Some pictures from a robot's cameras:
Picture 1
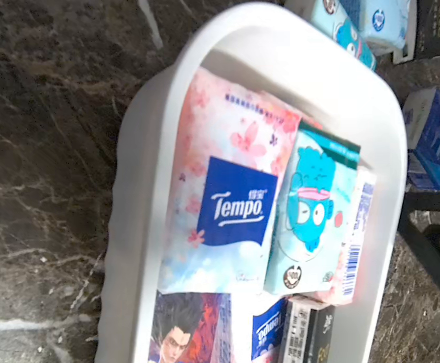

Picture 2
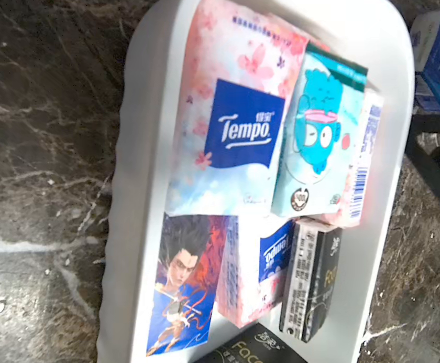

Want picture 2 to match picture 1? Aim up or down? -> up
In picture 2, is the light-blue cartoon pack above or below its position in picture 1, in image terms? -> above
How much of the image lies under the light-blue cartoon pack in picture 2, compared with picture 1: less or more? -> more
